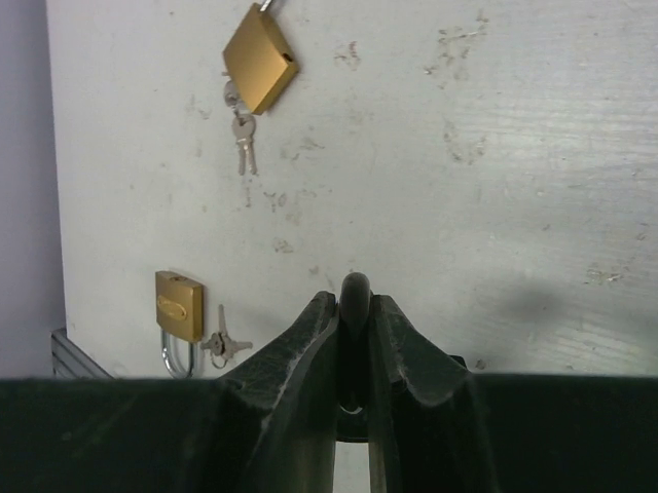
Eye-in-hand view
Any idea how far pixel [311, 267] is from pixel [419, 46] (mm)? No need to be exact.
151
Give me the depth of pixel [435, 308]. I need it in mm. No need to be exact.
237
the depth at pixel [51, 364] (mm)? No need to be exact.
711
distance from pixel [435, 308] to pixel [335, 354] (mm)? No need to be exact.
134
